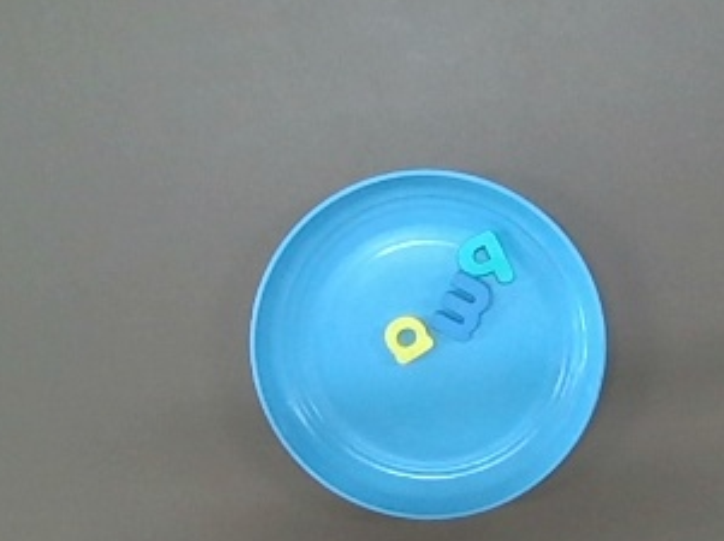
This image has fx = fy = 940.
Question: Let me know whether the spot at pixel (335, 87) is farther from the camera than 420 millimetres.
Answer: Yep

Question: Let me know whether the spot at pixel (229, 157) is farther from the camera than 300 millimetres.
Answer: Yep

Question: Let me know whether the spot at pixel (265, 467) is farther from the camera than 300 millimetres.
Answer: Yep

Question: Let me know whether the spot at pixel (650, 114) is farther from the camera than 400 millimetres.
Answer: Yep

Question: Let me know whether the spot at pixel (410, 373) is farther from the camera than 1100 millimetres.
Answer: Nope

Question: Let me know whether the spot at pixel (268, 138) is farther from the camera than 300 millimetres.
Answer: Yep

